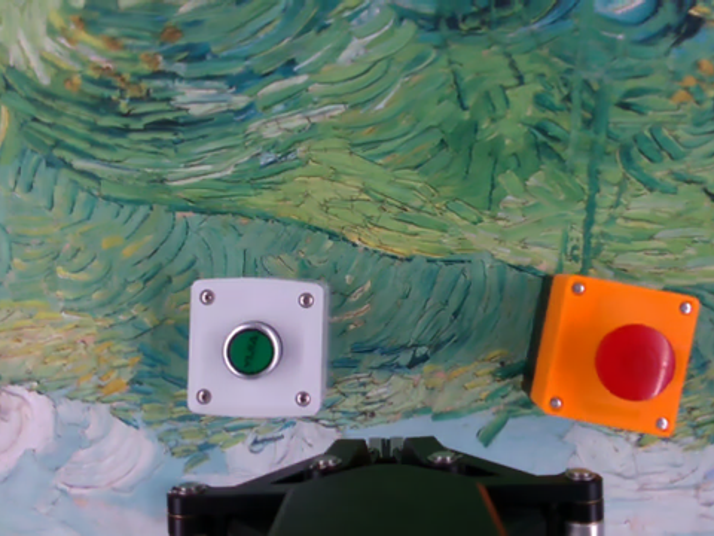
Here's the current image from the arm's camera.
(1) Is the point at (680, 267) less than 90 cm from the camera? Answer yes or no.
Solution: yes
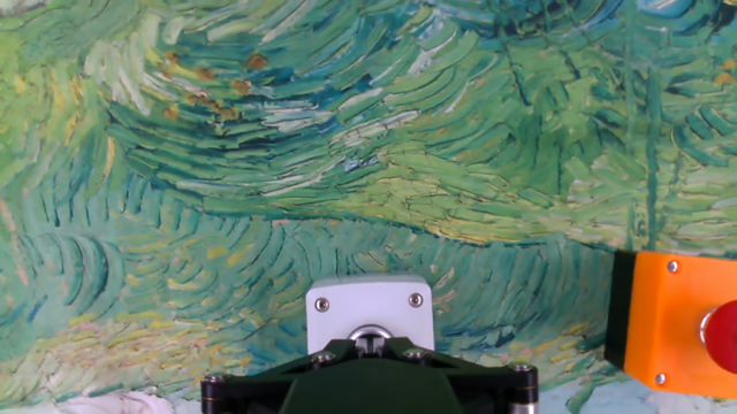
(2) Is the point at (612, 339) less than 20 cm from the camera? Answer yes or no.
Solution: no
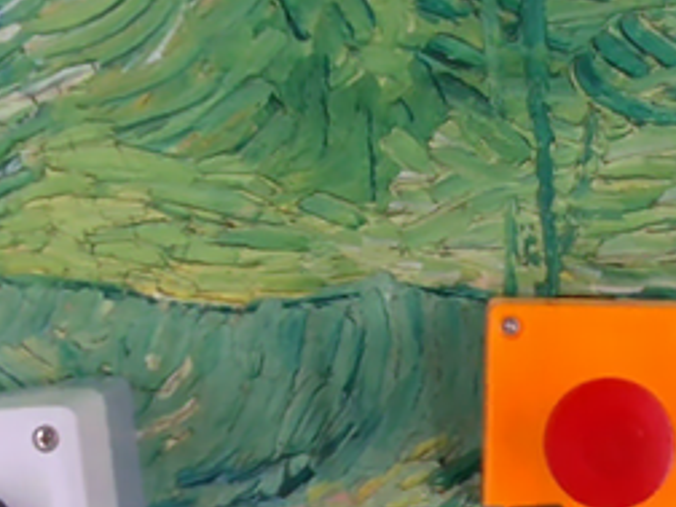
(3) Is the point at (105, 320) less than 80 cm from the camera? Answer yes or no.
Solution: yes
